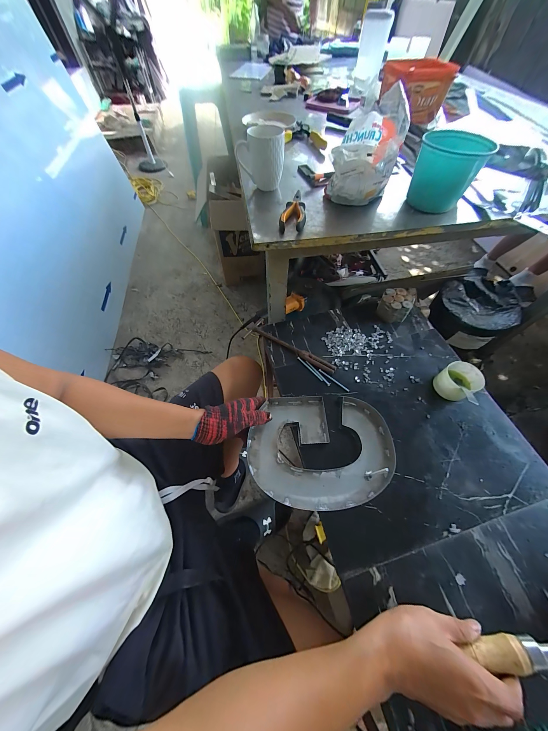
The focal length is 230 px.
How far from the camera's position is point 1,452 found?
208 mm

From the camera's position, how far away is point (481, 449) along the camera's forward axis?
0.435m

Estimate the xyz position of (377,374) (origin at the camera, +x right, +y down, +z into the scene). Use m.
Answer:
(0.227, 0.020, 0.517)

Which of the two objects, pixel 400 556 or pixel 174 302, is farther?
pixel 174 302

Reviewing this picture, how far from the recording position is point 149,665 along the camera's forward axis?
0.308 m

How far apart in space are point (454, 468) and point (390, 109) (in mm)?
659

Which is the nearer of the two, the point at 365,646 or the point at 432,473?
the point at 365,646

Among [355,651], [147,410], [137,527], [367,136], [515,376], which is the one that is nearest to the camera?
[355,651]

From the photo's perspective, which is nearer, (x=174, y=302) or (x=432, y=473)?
(x=432, y=473)

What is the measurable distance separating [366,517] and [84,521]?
0.389 metres

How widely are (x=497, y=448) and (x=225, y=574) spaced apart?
0.533 m

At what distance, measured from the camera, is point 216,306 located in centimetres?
142.1

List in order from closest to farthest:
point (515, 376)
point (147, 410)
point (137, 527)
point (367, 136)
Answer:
point (137, 527), point (147, 410), point (367, 136), point (515, 376)

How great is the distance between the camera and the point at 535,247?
141.5cm

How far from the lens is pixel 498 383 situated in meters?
1.153

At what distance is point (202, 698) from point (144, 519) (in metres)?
0.194

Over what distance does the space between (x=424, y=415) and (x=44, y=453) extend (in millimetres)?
588

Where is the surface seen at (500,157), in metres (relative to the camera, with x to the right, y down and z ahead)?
(0.607, -0.558, 0.630)

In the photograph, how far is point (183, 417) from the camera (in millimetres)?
393

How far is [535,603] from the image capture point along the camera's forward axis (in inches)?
12.91

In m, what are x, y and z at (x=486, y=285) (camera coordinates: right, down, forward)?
(0.975, -0.369, 1.080)

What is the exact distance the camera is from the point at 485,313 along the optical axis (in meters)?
0.996

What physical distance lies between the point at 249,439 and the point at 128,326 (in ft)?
3.957
